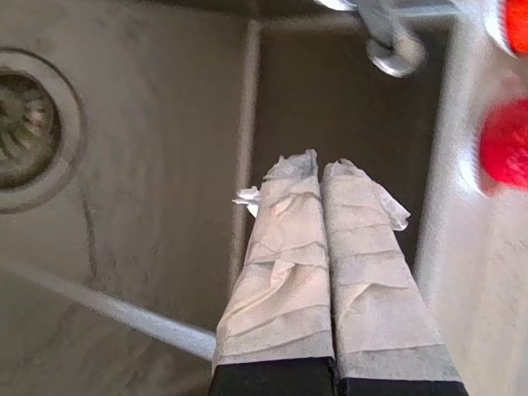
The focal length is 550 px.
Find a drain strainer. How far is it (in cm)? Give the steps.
Position in the image: (1, 114)
Edges: (0, 51), (0, 211)
Apparent size = 211 - 51 = 160 px
Actual size: about 10.8 cm
Distance from the camera = focal length * actual size / apparent size = 550 * 10.8 / 160 = 37.1 cm
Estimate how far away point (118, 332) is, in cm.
45.1
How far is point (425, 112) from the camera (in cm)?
42.6
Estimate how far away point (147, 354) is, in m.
0.478
